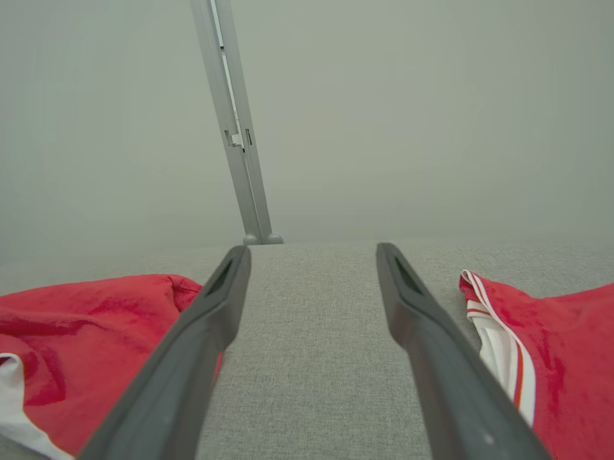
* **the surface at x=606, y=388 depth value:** 18.9 centimeters
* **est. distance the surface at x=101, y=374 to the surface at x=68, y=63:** 78.1 centimeters
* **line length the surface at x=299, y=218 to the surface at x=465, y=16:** 51.9 centimeters
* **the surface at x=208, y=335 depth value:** 7.8 centimeters
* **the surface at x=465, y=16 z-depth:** 55.5 centimeters
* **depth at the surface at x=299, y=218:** 78.2 centimeters
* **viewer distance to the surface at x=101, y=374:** 23.5 centimeters
